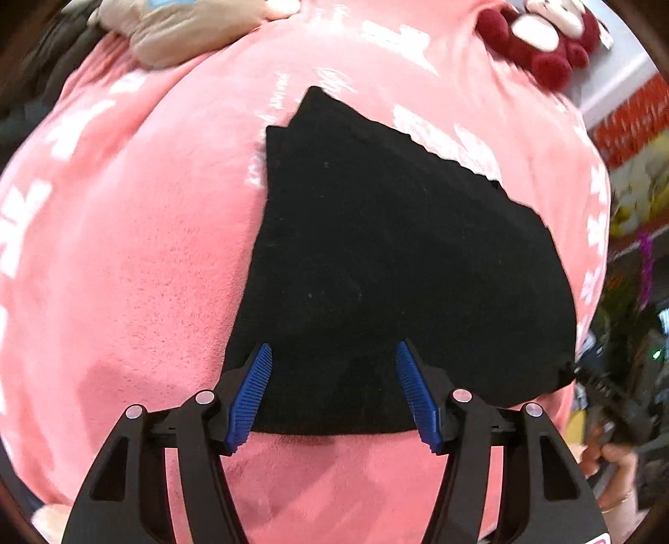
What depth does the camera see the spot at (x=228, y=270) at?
14.7 cm.

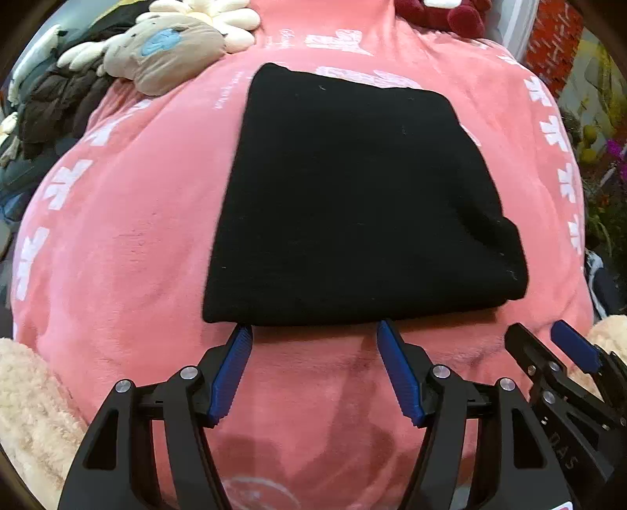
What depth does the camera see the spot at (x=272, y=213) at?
13.0 cm.

